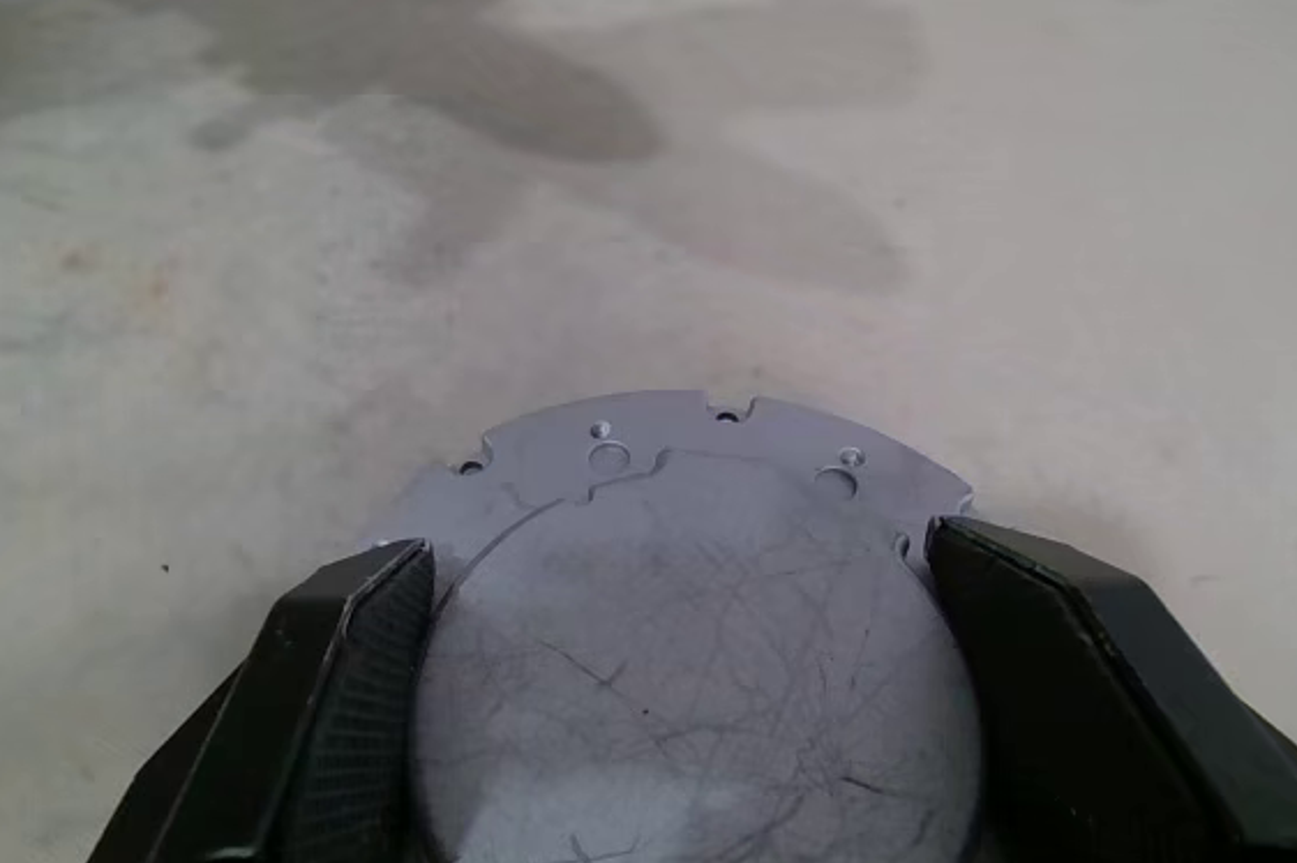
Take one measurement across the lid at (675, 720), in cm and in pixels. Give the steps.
Real span ≈ 5.5 cm
Opposite edges: (414, 731), (975, 709)
Span in pixels = √((975 − 414)² + (731 − 709)²) = 561 px
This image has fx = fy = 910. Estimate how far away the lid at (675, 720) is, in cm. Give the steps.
Distance from the camera = focal length × real span / span in pixels = 910 × 5.5 / 561 = 8.9 cm
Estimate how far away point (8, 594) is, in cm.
11.8
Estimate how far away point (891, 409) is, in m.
0.14
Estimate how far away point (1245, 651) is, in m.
0.11
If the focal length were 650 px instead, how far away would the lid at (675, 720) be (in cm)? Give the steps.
Distance from the camera = focal length × real span / span in pixels = 650 × 5.5 / 561 = 6.4 cm
